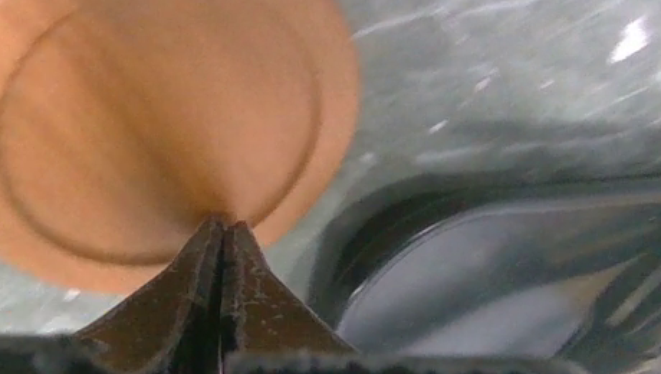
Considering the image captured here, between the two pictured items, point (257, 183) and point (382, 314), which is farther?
point (382, 314)

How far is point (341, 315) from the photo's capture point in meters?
0.176

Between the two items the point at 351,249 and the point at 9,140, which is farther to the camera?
the point at 351,249

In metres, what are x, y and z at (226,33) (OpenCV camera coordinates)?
(-0.021, -0.031, 0.123)

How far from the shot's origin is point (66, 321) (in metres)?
0.156

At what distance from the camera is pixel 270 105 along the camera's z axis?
139 millimetres

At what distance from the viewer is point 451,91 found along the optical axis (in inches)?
6.50

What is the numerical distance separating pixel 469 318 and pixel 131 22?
17.1cm

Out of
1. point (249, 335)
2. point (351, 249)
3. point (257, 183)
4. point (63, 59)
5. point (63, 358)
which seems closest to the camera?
point (63, 358)

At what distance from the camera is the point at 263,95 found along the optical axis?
136 millimetres

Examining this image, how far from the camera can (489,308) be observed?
0.239 metres

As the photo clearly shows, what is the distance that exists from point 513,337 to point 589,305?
1.47 inches

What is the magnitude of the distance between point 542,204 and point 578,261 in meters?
0.086

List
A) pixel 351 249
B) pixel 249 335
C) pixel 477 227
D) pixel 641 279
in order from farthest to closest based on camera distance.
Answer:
1. pixel 641 279
2. pixel 477 227
3. pixel 351 249
4. pixel 249 335

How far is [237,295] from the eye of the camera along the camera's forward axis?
94 mm

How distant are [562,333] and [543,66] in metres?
0.142

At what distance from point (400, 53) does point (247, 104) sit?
4.0cm

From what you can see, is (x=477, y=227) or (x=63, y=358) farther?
(x=477, y=227)

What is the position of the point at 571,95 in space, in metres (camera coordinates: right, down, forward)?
(0.068, -0.026, 0.186)

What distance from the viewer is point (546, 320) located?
10.32 inches

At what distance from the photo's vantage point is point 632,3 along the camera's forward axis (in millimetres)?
174

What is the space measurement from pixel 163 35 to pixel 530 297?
182mm

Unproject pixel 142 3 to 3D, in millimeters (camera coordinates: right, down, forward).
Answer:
(-35, -34, 111)
